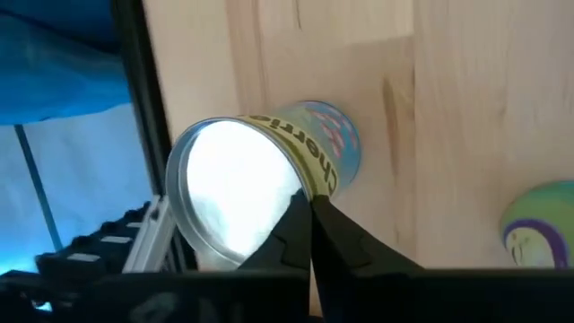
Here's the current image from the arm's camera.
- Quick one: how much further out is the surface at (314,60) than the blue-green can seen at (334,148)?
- Around 0.045 m
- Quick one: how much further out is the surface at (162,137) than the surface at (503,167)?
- Around 0.077 m
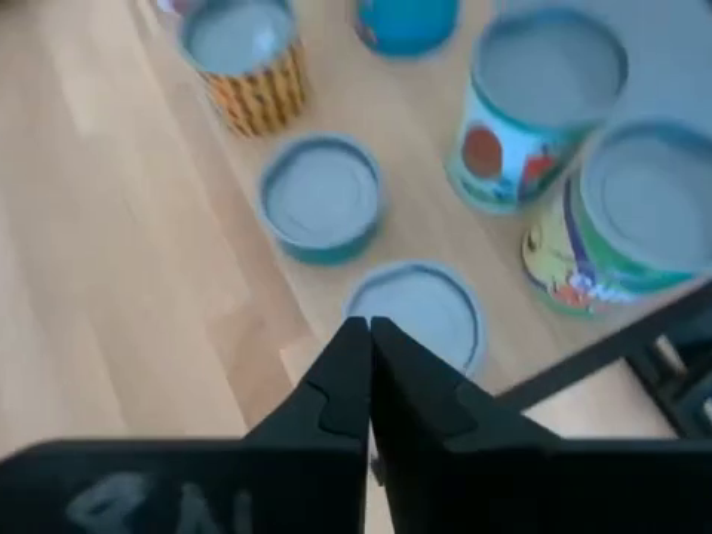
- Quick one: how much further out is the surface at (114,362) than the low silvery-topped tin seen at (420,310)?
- Around 0.177 m
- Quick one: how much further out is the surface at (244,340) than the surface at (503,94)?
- Around 0.203 m
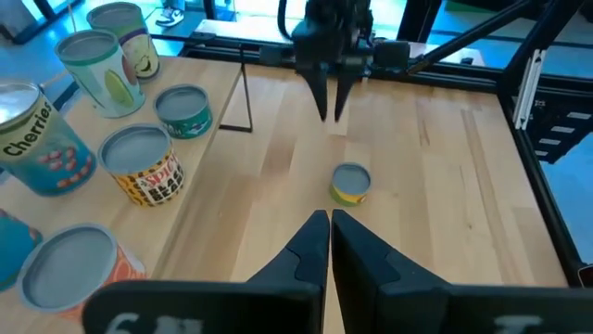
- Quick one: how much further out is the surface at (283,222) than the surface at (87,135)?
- Around 0.101 m
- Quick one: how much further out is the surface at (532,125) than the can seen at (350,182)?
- Around 0.231 m
